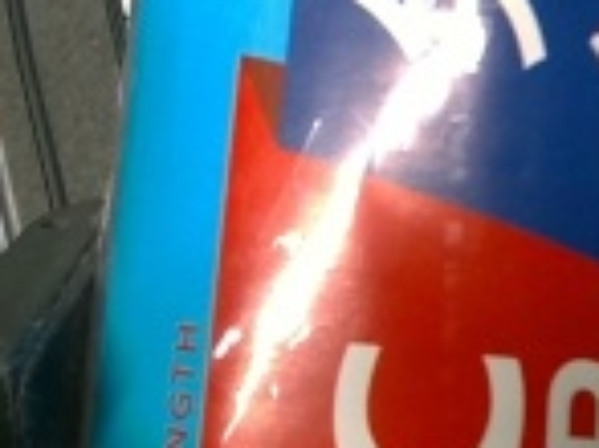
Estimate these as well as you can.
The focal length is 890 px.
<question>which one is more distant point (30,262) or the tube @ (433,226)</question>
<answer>point (30,262)</answer>
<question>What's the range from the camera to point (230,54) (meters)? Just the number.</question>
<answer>0.069</answer>
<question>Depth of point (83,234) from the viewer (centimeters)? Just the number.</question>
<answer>9.1</answer>
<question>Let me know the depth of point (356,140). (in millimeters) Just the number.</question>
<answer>65</answer>
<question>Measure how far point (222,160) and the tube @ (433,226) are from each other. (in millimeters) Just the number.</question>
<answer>17</answer>
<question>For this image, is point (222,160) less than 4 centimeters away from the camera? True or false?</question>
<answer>False.</answer>
